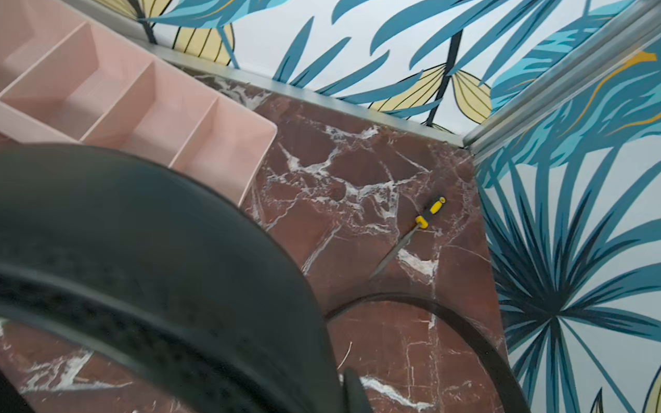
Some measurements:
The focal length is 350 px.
Q: What's the distance between the surface at (366, 313) and the surface at (449, 258)? Tell me briefly.
A: Straight-line distance, the surface at (366, 313) to the surface at (449, 258): 6.0 in.
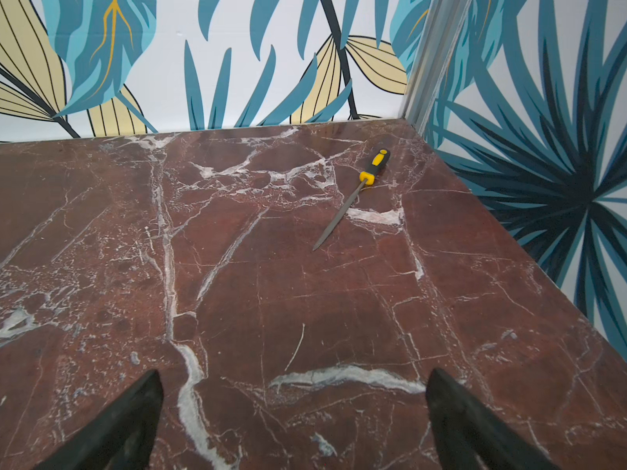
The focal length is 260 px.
Q: What's the distance between the yellow-black handle at (375, 166) and the surface at (426, 199)? Tell me briefly.
A: Straight-line distance, the yellow-black handle at (375, 166) to the surface at (426, 199): 2.7 in.
